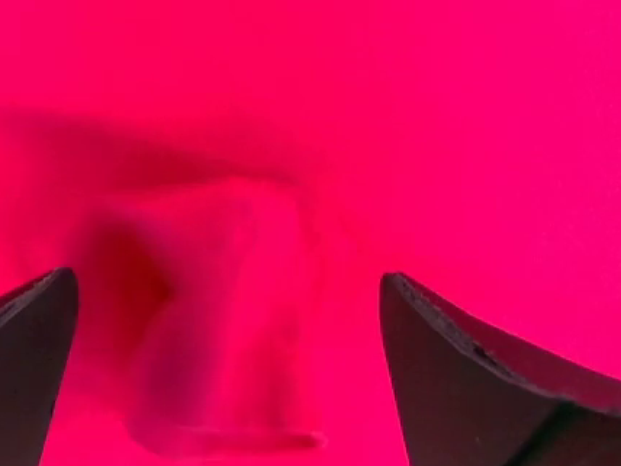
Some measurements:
Please compute the straight-line distance between the point at [253, 35] and pixel [550, 259]. Round it. Tell me briefly.
=> It comes to 15 centimetres.
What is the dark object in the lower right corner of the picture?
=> It is one of the gripper's own fingers.
Using depth, how far is pixel [346, 278] from pixel [209, 122]? Round it. Tell me briefly.
=> Straight line: 8 centimetres.
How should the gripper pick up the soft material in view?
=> Close gently on a raised fold and lift slowly so the material isn't pulled or snagged.
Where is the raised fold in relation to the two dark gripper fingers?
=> The raised fold is between the two dark gripper fingers, nearer the left one.
